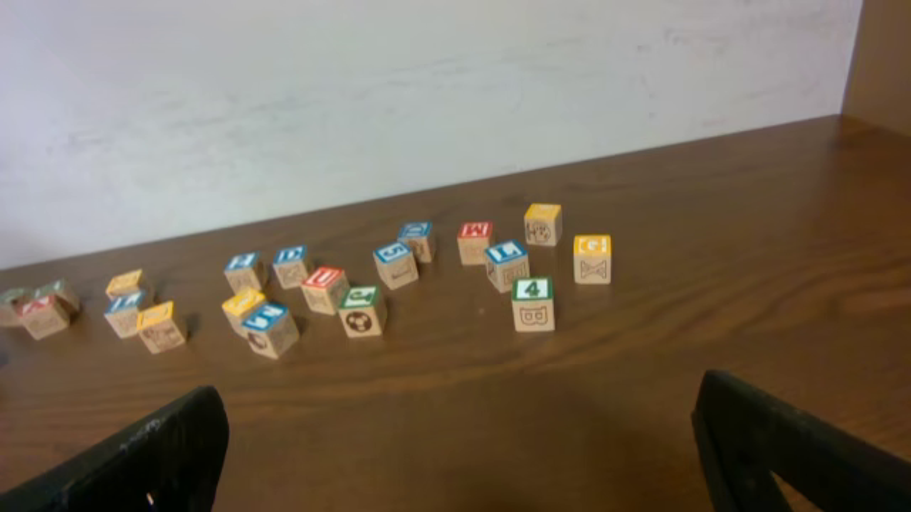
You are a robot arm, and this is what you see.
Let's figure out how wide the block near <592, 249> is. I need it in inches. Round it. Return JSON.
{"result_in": 1}
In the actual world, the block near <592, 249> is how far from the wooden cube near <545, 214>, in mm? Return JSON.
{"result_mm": 78}
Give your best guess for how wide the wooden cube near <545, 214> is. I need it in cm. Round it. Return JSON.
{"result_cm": 3}
